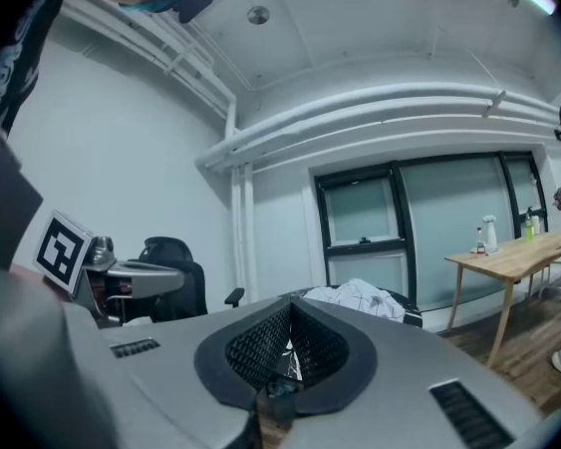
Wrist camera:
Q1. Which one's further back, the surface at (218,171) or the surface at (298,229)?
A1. The surface at (218,171)

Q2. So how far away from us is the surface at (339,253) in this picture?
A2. 1.56 meters

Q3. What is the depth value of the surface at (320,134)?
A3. 1.18 meters

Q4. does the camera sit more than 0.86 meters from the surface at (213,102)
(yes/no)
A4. Yes

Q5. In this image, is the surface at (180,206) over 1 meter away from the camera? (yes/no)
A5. Yes

